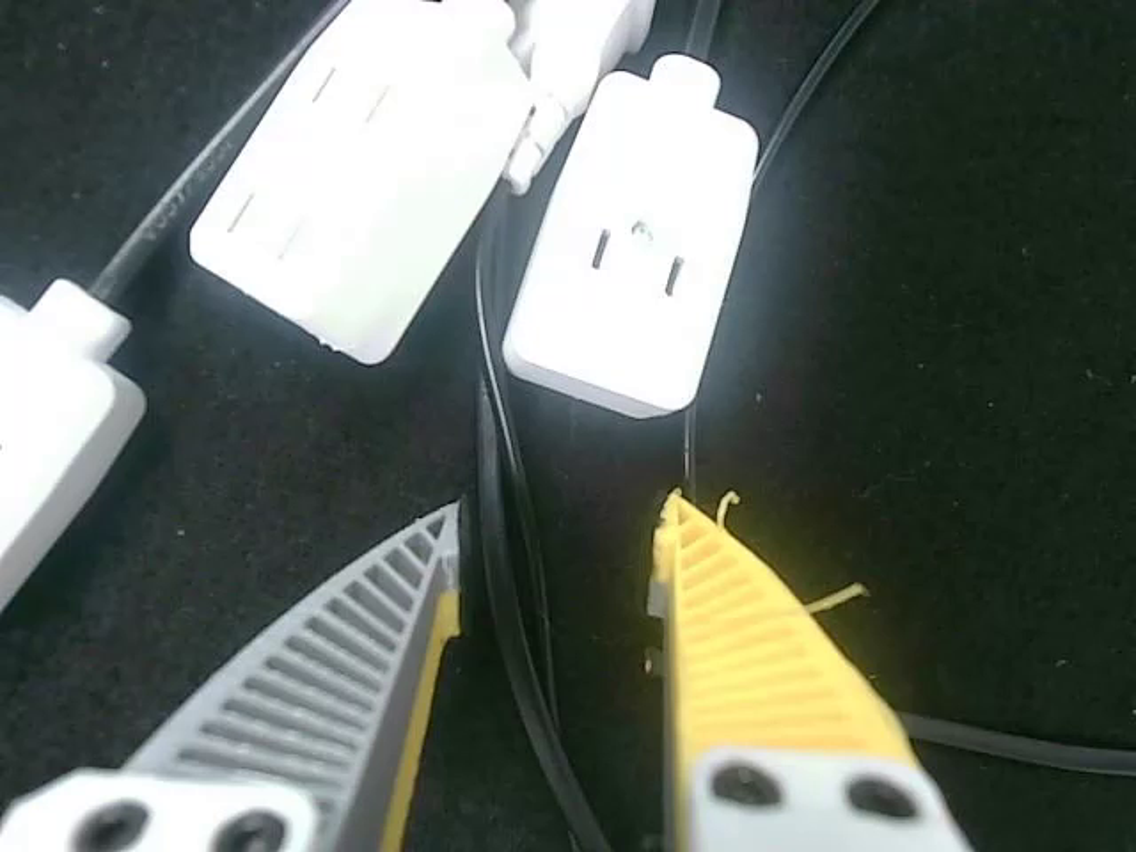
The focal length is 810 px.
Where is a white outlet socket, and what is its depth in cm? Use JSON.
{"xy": [620, 229], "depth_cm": 12.6}
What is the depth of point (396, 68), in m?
0.120
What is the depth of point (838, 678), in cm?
8.9
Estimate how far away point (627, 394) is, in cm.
12.5
